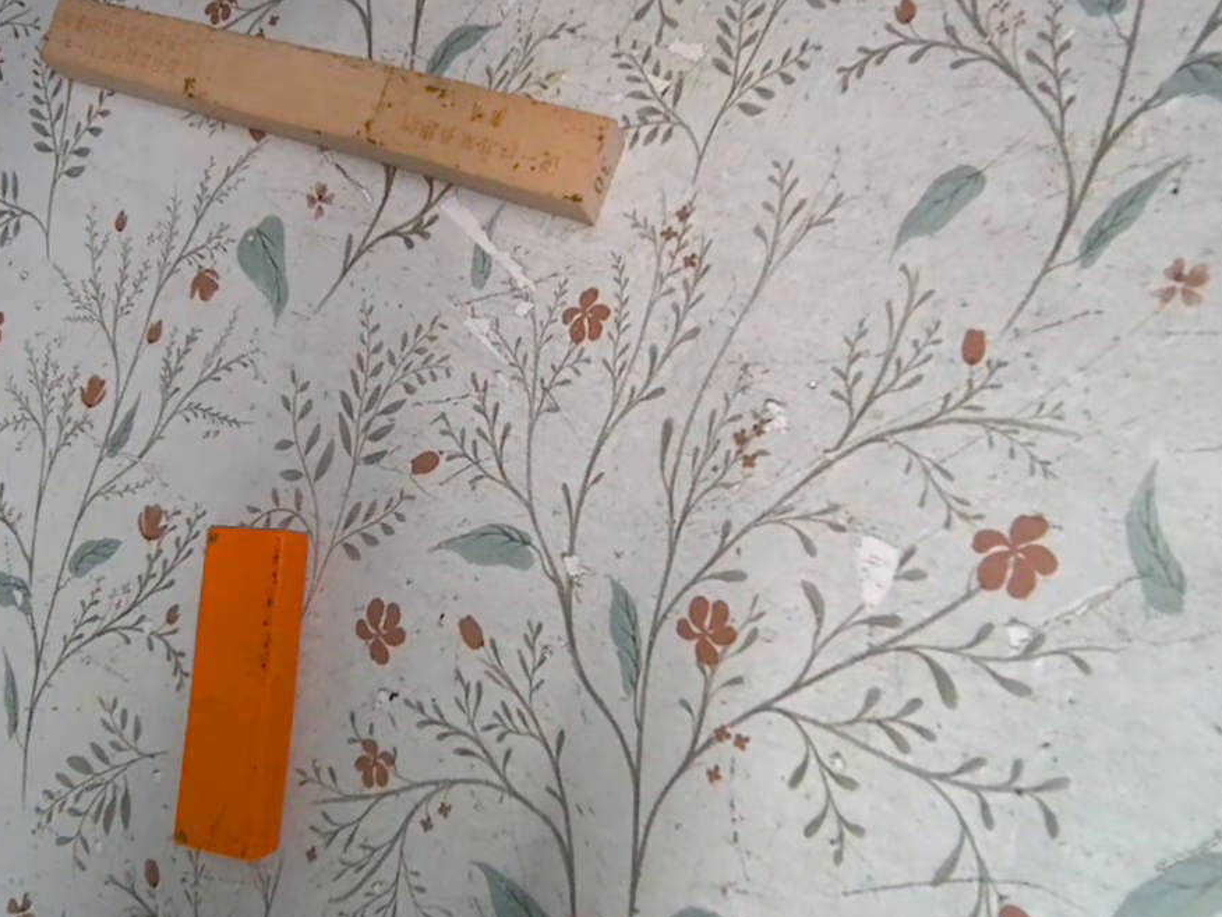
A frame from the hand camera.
Range to the orange block @ (243, 690)?
a. 274 millimetres b. 186 millimetres c. 404 millimetres
=> a.
Is the orange block @ (243, 690) small enough across to fit a 50 millimetres opening?
a. Yes b. No
=> a.
